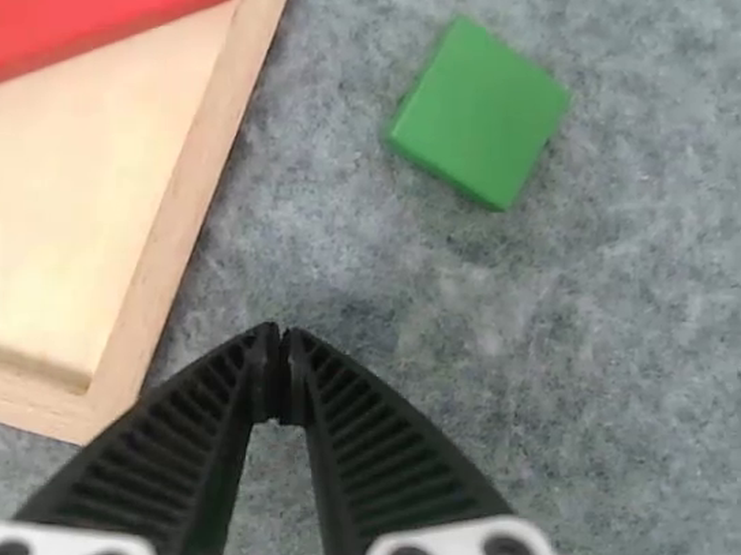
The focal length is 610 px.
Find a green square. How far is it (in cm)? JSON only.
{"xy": [478, 113], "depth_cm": 15.3}
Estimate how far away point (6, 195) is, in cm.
13.5
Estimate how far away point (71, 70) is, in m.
0.139
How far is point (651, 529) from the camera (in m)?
0.165
